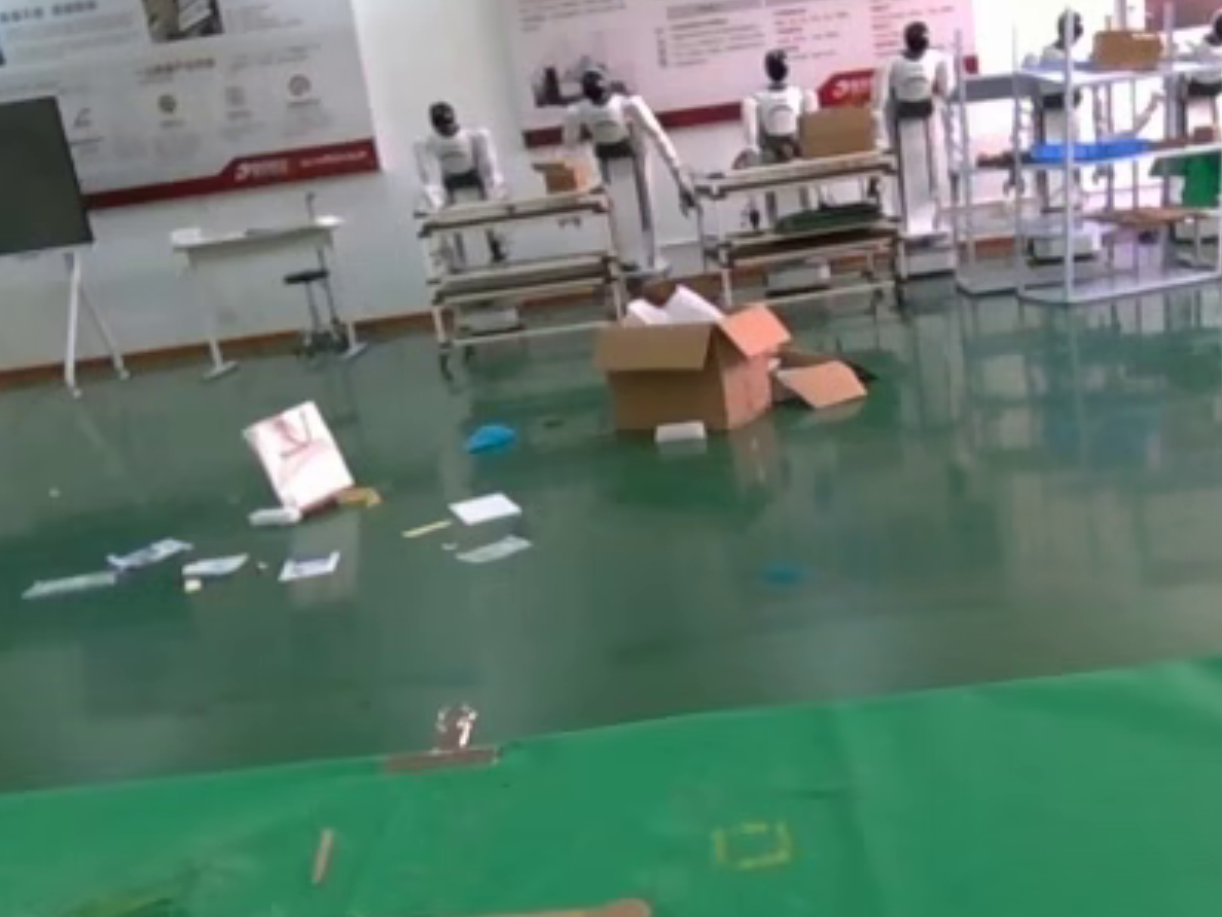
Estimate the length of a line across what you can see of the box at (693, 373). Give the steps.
True size ≈ 58.8 cm
Edges: (608, 384), (767, 364)
Size in the image = √((767 − 608)² + (384 − 364)²) = 160 px
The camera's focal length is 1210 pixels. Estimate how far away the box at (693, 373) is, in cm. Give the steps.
Depth = focal length × true size ÷ size in the image = 1210 × 58.8 ÷ 160 = 444.7 cm
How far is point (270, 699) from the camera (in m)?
2.884
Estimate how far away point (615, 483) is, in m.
4.261
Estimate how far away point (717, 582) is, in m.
3.314
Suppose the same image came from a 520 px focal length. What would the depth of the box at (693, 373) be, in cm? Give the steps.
Depth = focal length × true size ÷ size in the image = 520 × 58.8 ÷ 160 = 191.1 cm
